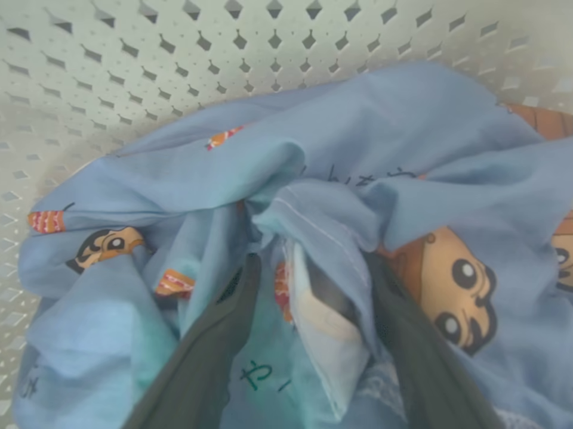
**Can you tell how far the surface at <120, 360> is from the camera (cm)?**
9.9

**Work out how far the surface at <477, 50> is from the surface at <88, 78>. In cm, please.**
14.1

**How far off is the surface at <453, 281> from whoever took this picture (cm)?**
7.7

**Please report the distance between the lens and the surface at <436, 54>. In cm, please.**
10.2

